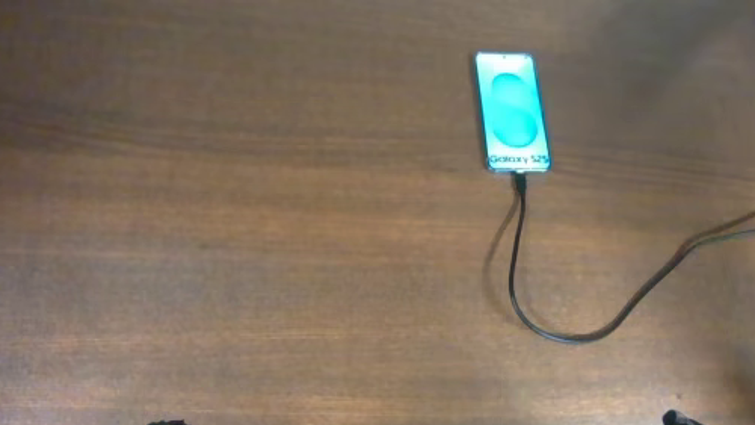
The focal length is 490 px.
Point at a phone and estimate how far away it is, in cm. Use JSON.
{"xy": [515, 133], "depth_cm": 52.6}
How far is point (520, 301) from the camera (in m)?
0.478
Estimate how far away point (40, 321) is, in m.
0.401
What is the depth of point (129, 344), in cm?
40.8
